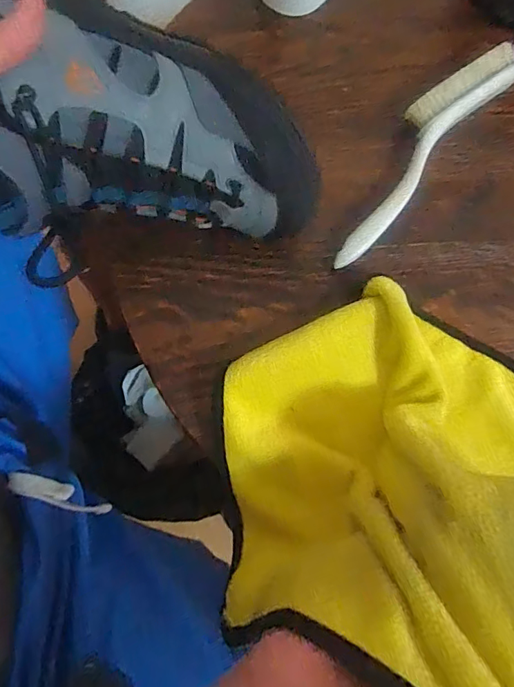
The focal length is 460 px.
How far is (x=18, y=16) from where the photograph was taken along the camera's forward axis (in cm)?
19.8

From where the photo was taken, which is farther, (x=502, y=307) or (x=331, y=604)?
(x=502, y=307)

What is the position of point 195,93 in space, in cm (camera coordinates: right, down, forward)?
(-3.6, -14.8, 24.4)

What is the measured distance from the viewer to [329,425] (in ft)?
1.104

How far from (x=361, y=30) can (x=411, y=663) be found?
453 millimetres

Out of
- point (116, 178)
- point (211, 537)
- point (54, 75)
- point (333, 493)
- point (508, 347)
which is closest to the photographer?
point (54, 75)

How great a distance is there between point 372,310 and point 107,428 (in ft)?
1.734

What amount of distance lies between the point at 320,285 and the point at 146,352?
142 mm

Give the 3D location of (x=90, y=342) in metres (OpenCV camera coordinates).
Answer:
(-0.234, -0.008, 0.645)

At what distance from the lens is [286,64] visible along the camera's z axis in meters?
0.376

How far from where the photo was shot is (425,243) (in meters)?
0.362

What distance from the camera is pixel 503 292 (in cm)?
35.9

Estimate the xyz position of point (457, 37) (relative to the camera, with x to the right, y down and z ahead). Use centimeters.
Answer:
(18.8, -28.6, 38.5)

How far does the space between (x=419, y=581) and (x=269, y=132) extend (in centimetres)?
24.5

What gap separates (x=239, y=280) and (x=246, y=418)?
0.103 m

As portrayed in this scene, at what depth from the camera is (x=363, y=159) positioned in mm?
368

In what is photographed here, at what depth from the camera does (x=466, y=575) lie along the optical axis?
0.228 metres

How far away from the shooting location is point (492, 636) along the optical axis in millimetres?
217

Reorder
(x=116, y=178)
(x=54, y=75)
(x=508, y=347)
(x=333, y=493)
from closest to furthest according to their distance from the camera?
(x=54, y=75) → (x=116, y=178) → (x=333, y=493) → (x=508, y=347)

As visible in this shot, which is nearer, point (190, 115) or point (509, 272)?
point (190, 115)

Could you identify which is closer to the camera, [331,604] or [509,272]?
[331,604]

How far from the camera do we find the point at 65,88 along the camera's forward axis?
8.82 inches

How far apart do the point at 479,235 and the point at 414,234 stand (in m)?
0.054
